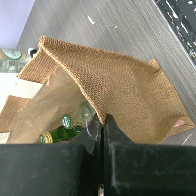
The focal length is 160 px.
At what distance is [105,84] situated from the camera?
5.62 inches

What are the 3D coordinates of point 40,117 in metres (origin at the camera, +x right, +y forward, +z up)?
(-0.108, 0.306, -0.036)

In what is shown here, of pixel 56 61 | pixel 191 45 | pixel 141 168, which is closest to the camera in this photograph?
pixel 141 168

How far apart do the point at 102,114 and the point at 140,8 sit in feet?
0.987

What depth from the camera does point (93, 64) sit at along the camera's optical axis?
0.169m

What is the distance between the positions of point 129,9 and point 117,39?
2.65 inches

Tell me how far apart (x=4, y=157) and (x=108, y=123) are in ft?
0.286

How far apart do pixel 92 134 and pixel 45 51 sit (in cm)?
8.8

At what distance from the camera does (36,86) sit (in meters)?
0.200

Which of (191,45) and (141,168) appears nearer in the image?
(141,168)

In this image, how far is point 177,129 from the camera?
0.296m

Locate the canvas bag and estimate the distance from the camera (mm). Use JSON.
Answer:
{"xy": [137, 93], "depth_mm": 205}

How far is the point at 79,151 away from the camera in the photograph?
0.124 ft

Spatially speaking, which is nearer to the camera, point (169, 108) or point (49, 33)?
point (169, 108)

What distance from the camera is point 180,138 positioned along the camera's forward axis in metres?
0.306

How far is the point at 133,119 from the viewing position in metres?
0.186

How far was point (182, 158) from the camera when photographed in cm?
3.2

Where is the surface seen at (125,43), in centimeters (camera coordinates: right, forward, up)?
(6.3, 36.6, 12.5)
